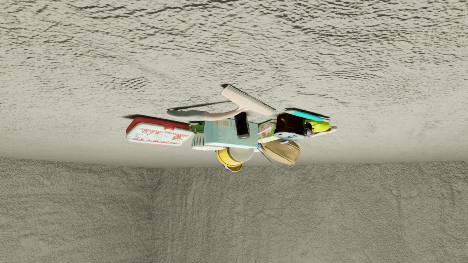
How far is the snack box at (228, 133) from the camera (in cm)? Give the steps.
Edge pixels: (203, 130), (258, 135)
Real size ≈ 15.8 cm
Apparent size = √((258 - 203)² + (135 - 130)²) = 55 px
Focal length ≈ 340 px
Distance from the camera = focal length · real size / apparent size = 340 · 15.8 / 55 = 97.7 cm
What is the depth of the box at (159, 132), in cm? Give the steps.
Edge pixels: (127, 127), (193, 134)
Real size ≈ 19.4 cm
Apparent size = √((193 - 127)² + (134 - 127)²) = 66 px
Distance from the camera = focal length · real size / apparent size = 340 · 19.4 / 66 = 99.9 cm
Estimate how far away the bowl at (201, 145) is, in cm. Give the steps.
Edge pixels: (191, 143), (225, 147)
Real size ≈ 11.5 cm
Apparent size = √((225 - 191)² + (147 - 143)²) = 34 px
Distance from the camera = focal length · real size / apparent size = 340 · 11.5 / 34 = 115.0 cm
